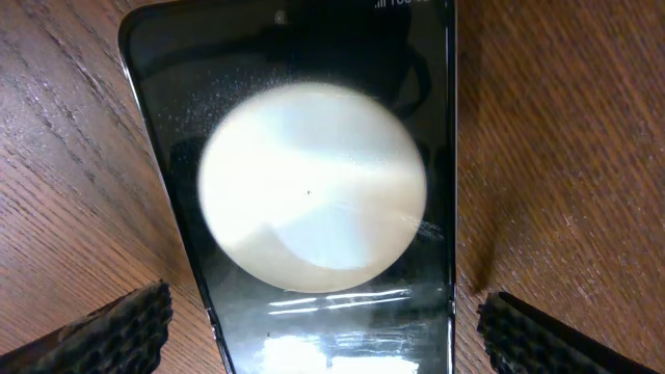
what's the forward distance to the phone located at (x=211, y=51) from the fingertips along the gripper's pointing direction
Use mm. -> 14
Determine whether the gripper is lined up with the phone located at (x=211, y=51) to a tolerance of 30 millimetres. True or false? -> False
